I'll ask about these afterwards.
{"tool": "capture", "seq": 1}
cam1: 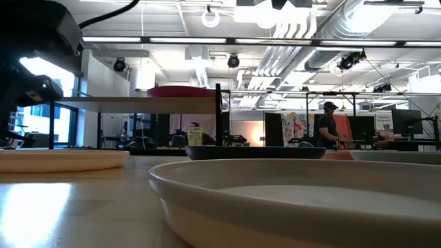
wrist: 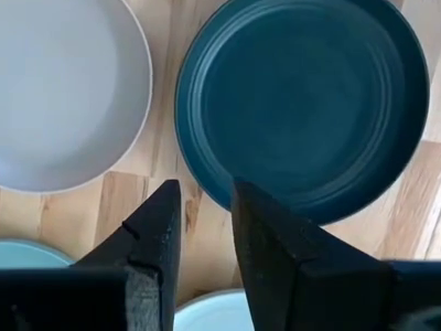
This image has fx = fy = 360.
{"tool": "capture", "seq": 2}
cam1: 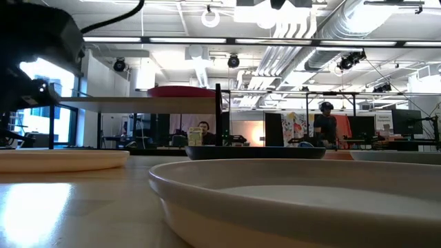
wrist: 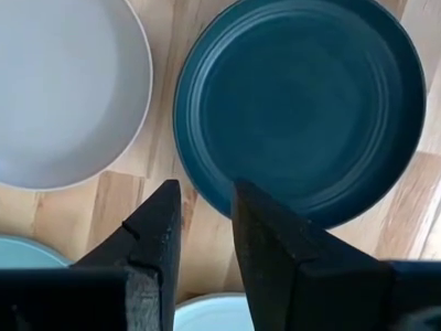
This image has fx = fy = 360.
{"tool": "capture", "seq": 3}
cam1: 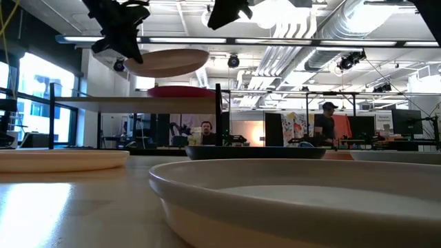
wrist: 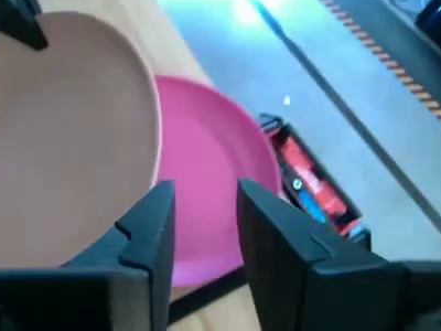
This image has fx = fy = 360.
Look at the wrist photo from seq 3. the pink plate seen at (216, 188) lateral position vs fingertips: right by 0.028 m
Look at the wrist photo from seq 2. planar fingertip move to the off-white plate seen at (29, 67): left by 0.129 m, up by 0.004 m
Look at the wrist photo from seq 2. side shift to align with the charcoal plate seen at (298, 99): right by 0.094 m
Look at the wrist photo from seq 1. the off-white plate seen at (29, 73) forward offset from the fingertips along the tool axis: 0.196 m
